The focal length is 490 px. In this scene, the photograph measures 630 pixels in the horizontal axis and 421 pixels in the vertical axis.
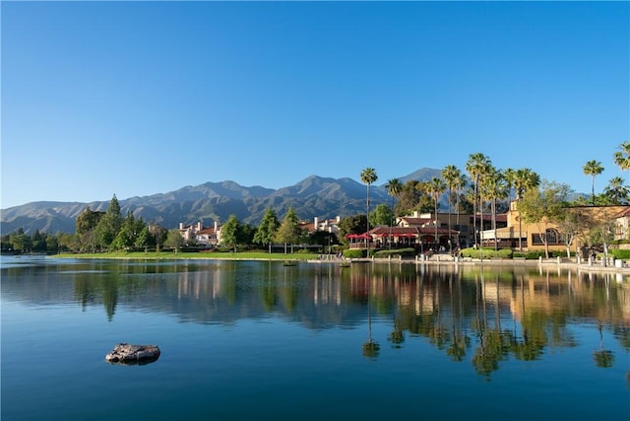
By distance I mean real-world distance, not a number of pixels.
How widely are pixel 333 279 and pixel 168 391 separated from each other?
36356 mm

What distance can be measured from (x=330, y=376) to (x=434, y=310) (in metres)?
13.3

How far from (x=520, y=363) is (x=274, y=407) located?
8.16m

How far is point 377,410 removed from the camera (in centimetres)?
1155

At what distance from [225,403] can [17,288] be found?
39.3 meters

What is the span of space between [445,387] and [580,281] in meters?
34.2

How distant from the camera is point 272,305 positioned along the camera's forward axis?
29594mm

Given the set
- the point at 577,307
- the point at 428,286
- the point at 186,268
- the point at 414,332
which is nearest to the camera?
the point at 414,332

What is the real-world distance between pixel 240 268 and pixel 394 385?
5795cm

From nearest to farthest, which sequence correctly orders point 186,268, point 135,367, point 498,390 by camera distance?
point 498,390 < point 135,367 < point 186,268

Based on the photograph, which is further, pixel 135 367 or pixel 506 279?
pixel 506 279

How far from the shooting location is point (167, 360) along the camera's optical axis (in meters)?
16.3

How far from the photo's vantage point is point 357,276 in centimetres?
5244

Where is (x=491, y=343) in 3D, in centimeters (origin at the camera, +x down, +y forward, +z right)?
(486, 1794, 646)

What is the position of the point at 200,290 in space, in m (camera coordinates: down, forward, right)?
(6.39, 39.31, -9.18)

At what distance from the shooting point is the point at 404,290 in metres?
37.0

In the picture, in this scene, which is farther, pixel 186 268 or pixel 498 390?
pixel 186 268

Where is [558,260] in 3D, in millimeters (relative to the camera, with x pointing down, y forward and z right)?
(6552, 64062, 31798)

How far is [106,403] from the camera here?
12.1 meters

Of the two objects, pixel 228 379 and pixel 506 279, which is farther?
pixel 506 279

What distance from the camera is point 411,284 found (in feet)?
136

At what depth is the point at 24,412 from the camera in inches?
459

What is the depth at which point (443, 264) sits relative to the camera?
71188 mm
